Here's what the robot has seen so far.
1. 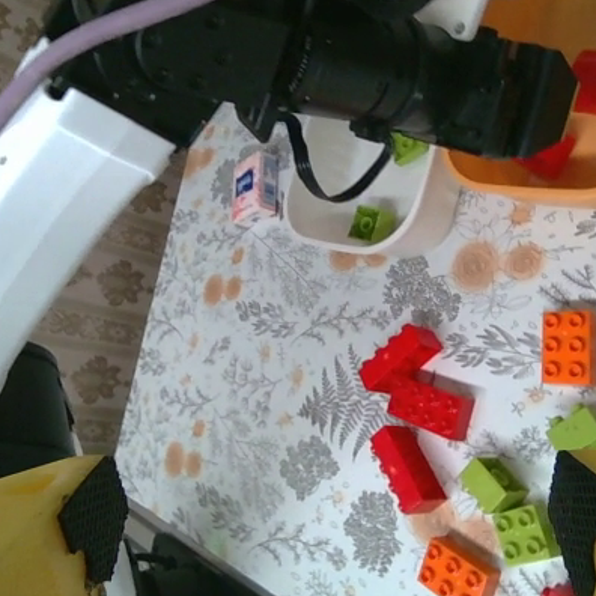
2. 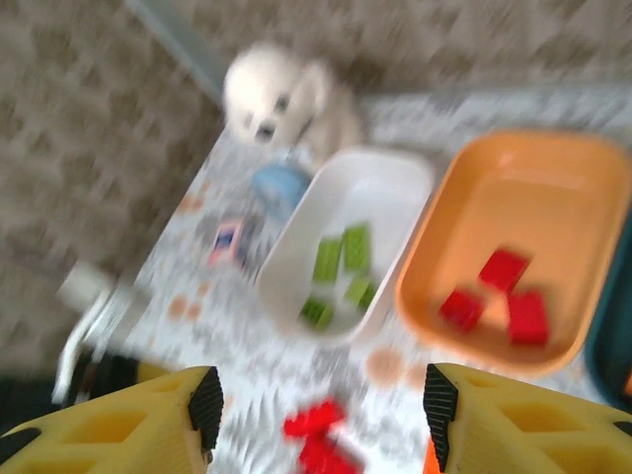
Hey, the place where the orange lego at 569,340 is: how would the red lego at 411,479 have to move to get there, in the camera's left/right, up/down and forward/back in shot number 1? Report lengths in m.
right: 0.096, up: 0.106, back: 0.043
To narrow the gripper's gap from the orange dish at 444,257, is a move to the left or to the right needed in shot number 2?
right
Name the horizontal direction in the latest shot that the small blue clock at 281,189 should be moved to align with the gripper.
right
